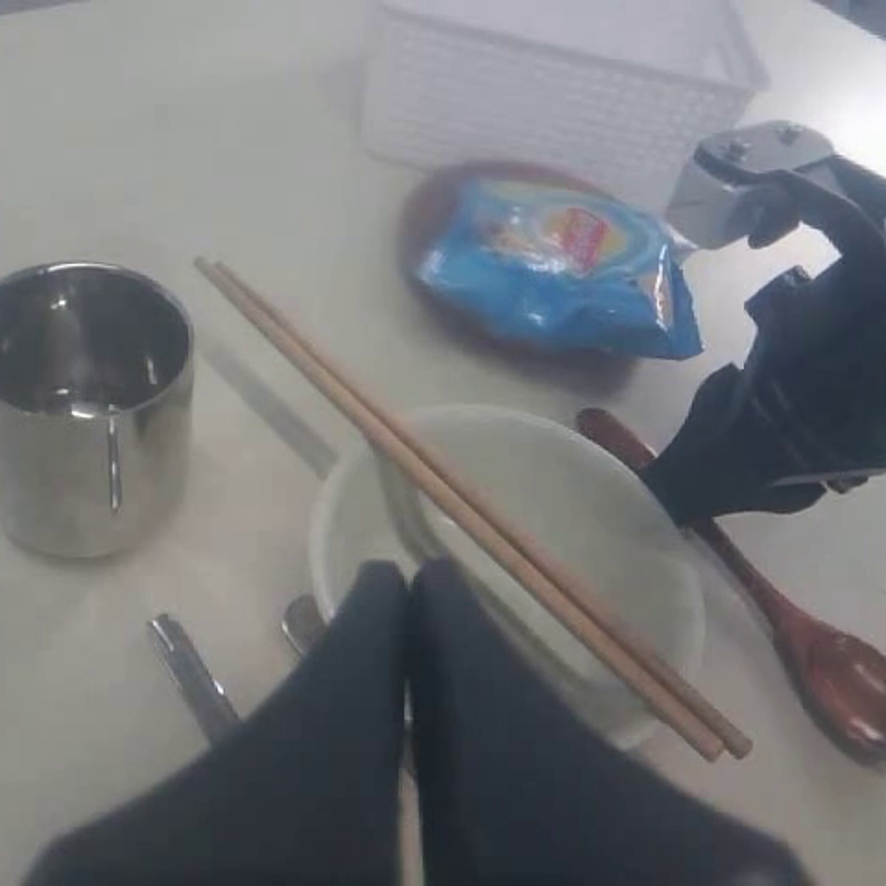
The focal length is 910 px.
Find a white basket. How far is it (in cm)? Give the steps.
Location: (600, 91)
Endpoints: (364, 106), (744, 106)
Size in pixels = 744 − 364 = 380 px
Physical size ≈ 21.4 cm
Distance = focal length × physical size ÷ size in pixels = 910 × 21.4 ÷ 380 = 51.2 cm
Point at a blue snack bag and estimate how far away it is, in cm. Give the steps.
Location: (560, 268)
Endpoints: (429, 247), (687, 290)
Size in pixels = √((687 − 429)² + (290 − 247)²) = 262 px
Physical size ≈ 12.5 cm
Distance = focal length × physical size ÷ size in pixels = 910 × 12.5 ÷ 262 = 43.4 cm
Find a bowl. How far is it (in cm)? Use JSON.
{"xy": [549, 478], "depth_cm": 36.6}
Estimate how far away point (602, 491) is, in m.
0.360
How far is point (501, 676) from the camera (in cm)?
8.3
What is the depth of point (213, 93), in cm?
58.4
